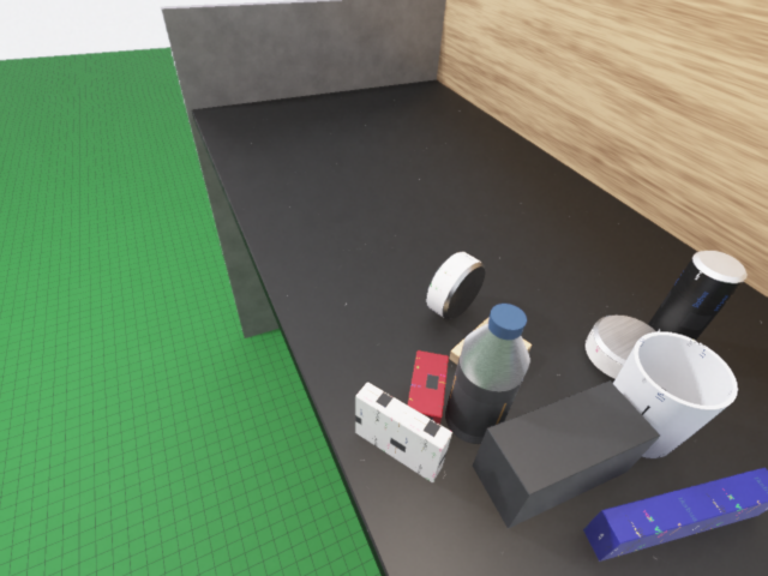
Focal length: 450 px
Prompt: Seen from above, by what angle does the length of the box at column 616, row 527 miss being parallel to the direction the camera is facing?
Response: 74°

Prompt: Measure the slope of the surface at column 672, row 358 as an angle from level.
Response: 87°

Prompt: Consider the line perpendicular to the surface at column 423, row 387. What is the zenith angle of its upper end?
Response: 0°

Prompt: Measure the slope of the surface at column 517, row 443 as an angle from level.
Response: 0°

